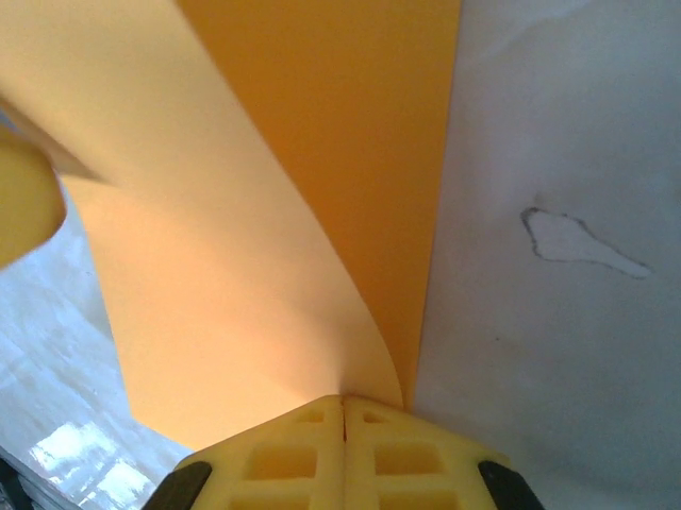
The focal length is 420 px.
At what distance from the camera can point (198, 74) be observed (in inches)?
2.81

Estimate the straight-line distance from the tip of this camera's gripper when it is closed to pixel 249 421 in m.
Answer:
0.031

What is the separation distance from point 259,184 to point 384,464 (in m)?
0.054

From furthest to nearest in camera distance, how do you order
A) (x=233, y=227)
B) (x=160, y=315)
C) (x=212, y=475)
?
(x=160, y=315)
(x=233, y=227)
(x=212, y=475)

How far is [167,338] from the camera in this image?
0.367 feet

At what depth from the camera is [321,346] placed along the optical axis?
0.282 ft

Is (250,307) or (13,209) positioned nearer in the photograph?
(13,209)

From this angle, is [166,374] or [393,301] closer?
[393,301]

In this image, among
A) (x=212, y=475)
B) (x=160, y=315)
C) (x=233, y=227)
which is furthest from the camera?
(x=160, y=315)

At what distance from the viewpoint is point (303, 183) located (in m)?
0.071

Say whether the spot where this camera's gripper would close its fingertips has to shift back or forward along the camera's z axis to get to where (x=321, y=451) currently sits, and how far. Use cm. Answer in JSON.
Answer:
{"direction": "back", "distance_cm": 2.6}

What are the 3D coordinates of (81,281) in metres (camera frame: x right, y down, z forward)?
(-0.082, 0.007, 0.132)

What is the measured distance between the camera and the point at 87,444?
0.195 metres

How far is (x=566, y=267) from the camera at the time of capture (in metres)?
0.058

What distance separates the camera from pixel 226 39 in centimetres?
6.6

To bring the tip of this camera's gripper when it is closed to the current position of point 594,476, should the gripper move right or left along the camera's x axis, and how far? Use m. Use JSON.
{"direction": "right", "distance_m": 0.041}

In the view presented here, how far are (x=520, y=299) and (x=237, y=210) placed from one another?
0.172 feet

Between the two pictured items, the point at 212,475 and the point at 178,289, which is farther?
the point at 178,289

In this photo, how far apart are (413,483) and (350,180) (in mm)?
46

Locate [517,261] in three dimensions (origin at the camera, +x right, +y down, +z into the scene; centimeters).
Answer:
(2.6, 0.0, 6.1)

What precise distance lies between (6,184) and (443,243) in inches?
2.82

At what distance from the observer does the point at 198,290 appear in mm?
96

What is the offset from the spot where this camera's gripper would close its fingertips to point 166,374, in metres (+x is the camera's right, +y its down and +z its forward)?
(-0.052, -0.002, 0.028)

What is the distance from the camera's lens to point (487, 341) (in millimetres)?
68

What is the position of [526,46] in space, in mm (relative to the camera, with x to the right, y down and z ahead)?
(22, -26, 50)

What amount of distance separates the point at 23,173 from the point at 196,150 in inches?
1.12
